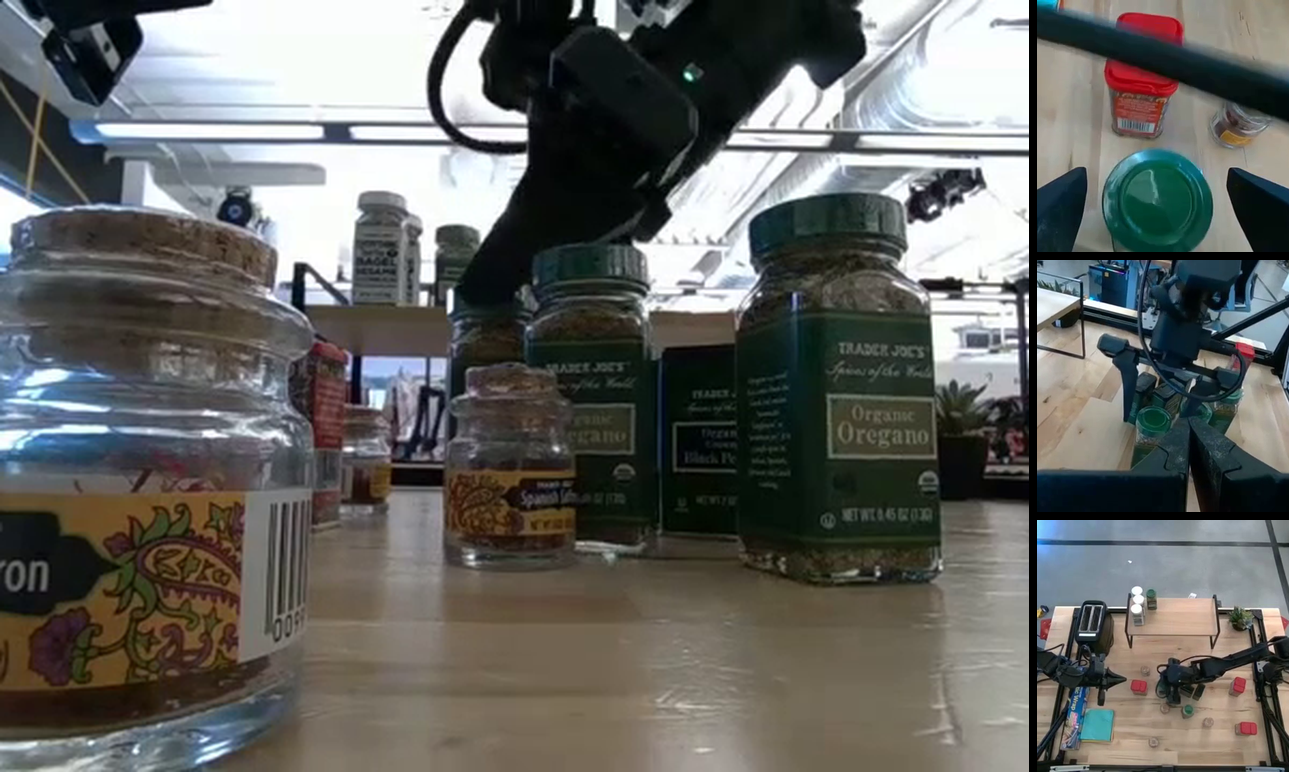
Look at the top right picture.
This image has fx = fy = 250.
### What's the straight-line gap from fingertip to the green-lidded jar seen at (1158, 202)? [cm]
1.6 cm away.

